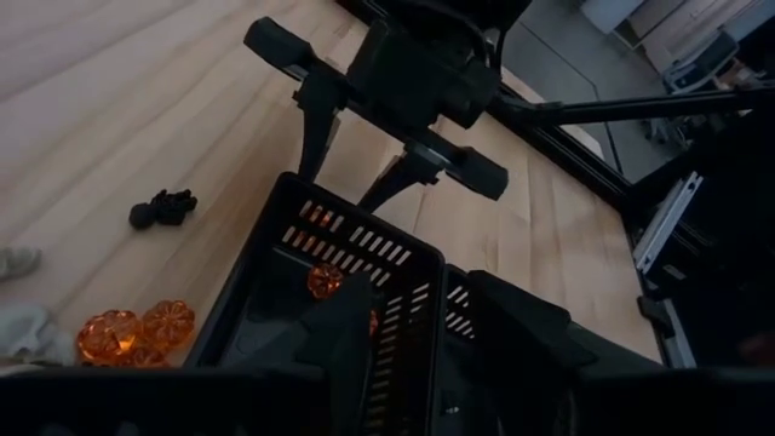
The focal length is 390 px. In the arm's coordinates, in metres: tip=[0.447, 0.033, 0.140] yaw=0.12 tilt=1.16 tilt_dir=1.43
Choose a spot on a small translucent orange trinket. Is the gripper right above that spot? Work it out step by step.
Small translucent orange trinket: at (323, 279)
Spot straight below the gripper: (268, 417)
Offset right in the picture ≈ 0.015 m
Offset up in the picture ≈ 0.083 m
Picture right, in the arm's axes = (cos(yaw), sin(yaw)) = (cos(0.12), sin(0.12)) = (0.993, 0.120)
Picture up, in the arm's axes = (-sin(yaw), cos(yaw)) = (-0.120, 0.993)
Move = offset right * picture right + offset up * picture up = 0.015 * (0.993, 0.120) + 0.083 * (-0.120, 0.993) = (0.005, 0.084) m
Goal = tip + move = (0.447, 0.033) + (0.005, 0.084) = (0.452, 0.117) m
Length of the move = sqrt(0.005^2 + 0.084^2) = 0.084 m
Lined up (within 0.02 m)? 0.084 >= 0.02, so no
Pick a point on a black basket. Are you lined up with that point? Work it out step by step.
Black basket: at (313, 230)
Spot straight below the gripper: (268, 417)
Offset right in the picture ≈ -0.004 m
Offset up in the picture ≈ 0.098 m
Picture right, in the arm's axes = (cos(yaw), sin(yaw)) = (cos(0.12), sin(0.12)) = (0.993, 0.120)
Picture up, in the arm's axes = (-sin(yaw), cos(yaw)) = (-0.120, 0.993)
Move = offset right * picture right + offset up * picture up = -0.004 * (0.993, 0.120) + 0.098 * (-0.120, 0.993) = (-0.016, 0.097) m
Goal = tip + move = (0.447, 0.033) + (-0.016, 0.097) = (0.431, 0.130) m
Length of the move = sqrt((-0.016)^2 + 0.097^2) = 0.098 m
Lined up (within 0.02 m)? 0.098 >= 0.02, so no
